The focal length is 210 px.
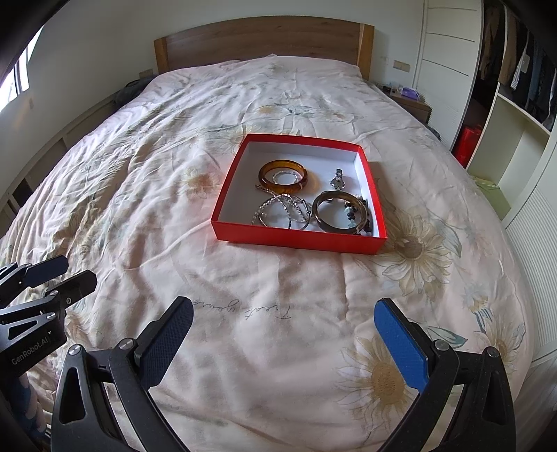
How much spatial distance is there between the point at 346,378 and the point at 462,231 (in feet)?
0.93

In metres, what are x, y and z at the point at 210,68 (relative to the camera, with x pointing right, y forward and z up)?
(-0.496, 1.048, 1.131)

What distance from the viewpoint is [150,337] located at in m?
0.07

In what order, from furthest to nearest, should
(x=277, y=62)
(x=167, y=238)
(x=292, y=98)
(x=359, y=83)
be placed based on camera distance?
(x=277, y=62) > (x=359, y=83) > (x=292, y=98) > (x=167, y=238)

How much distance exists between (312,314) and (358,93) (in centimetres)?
97.9

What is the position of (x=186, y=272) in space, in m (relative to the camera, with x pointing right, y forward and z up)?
(-0.117, 0.237, -0.042)

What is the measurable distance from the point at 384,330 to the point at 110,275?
0.32 metres

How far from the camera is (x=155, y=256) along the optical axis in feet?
0.83

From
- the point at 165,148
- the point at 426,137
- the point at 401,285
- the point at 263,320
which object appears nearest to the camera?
the point at 263,320

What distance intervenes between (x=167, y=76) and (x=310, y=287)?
1710mm

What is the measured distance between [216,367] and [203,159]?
1.137ft

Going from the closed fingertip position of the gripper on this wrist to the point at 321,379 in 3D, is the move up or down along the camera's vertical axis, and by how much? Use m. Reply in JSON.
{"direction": "down", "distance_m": 0.085}

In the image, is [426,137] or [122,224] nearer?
[122,224]

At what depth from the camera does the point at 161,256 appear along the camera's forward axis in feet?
0.82

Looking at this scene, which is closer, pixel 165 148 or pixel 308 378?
pixel 308 378

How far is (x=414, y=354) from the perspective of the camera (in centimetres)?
6.1

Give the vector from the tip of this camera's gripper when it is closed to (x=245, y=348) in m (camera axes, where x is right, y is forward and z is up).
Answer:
(-0.036, 0.049, -0.067)

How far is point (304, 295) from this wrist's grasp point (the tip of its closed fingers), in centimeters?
9.2

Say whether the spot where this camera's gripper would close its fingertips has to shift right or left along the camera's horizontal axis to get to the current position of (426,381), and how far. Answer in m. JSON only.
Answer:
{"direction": "right", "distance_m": 0.048}

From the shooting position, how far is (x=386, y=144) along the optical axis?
0.40m

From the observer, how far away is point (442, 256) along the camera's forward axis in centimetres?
24.0

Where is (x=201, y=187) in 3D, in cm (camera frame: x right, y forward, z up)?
(-13.6, 32.7, 8.1)

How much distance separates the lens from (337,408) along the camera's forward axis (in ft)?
0.42

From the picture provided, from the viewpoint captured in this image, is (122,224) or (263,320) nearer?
(263,320)

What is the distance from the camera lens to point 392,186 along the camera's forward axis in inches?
12.60

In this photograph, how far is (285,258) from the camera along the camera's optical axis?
0.24 meters

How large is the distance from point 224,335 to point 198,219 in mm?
168
